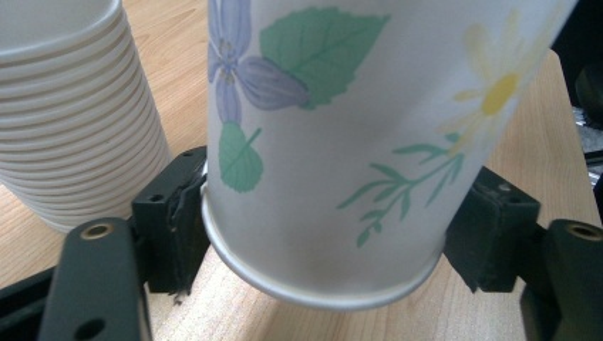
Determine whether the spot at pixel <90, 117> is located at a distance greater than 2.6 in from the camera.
yes

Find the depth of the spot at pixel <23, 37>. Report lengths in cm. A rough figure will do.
9 cm

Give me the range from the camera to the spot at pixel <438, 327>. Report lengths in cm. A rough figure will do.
14 cm

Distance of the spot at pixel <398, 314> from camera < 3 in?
no

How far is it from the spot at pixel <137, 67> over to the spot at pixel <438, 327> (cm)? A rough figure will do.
18 cm

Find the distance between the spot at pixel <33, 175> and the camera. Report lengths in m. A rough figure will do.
0.12 m

